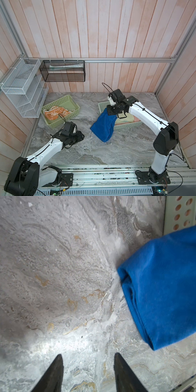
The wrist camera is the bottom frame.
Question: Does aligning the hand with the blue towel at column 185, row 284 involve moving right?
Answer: yes

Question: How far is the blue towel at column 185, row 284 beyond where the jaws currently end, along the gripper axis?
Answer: about 3.6 inches

